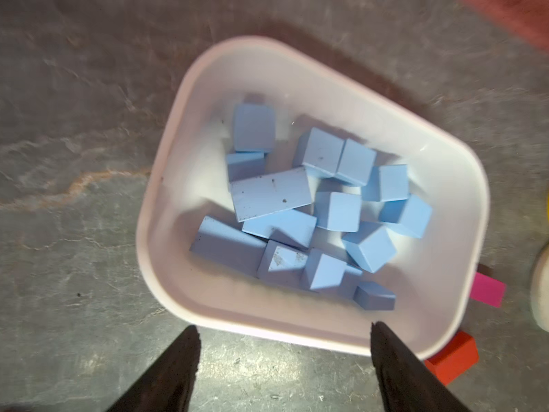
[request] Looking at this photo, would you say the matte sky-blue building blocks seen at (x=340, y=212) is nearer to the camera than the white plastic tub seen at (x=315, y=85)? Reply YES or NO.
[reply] NO
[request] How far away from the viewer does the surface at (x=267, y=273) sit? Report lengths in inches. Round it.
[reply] Its depth is about 7 in.
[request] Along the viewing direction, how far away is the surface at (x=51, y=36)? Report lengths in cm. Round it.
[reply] Its depth is about 17 cm.
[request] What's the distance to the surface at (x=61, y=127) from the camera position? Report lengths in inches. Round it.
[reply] 7 in or so.
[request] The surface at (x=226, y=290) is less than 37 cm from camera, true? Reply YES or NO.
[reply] YES
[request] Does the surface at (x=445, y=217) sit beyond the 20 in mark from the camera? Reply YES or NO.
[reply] NO
